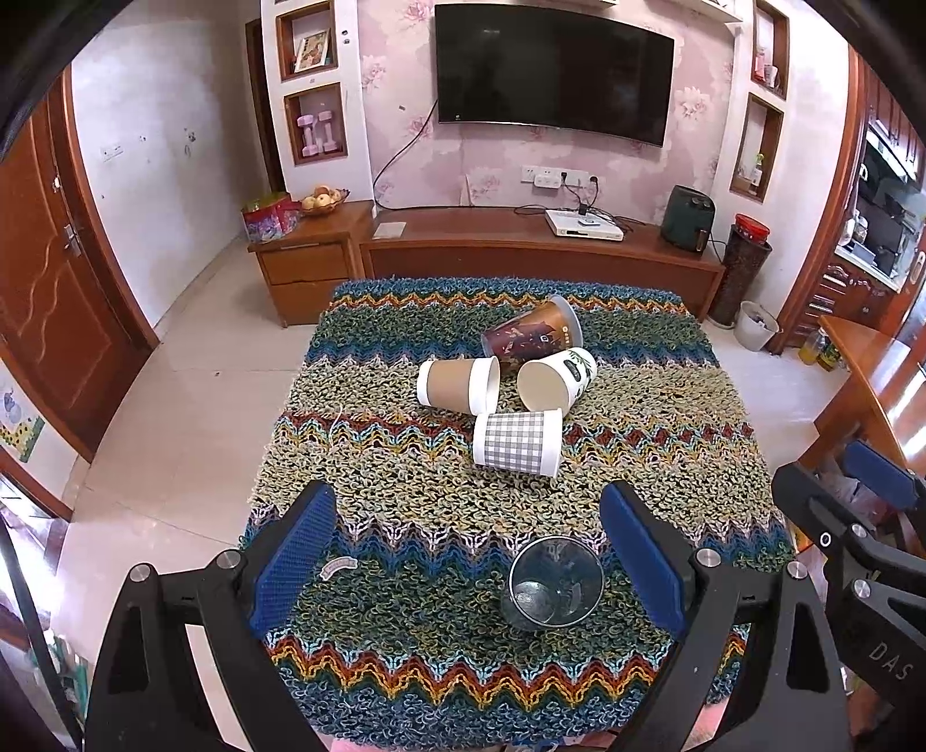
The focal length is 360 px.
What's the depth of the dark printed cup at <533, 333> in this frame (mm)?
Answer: Approx. 435 mm.
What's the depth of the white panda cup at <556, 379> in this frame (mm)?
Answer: Approx. 375 mm.
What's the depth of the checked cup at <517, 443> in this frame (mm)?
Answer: Approx. 338 mm.
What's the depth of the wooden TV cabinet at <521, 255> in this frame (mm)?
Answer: Approx. 1436 mm.
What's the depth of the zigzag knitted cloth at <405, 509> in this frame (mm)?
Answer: Approx. 350 mm.
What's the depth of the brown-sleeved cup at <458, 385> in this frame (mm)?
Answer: Approx. 387 mm.
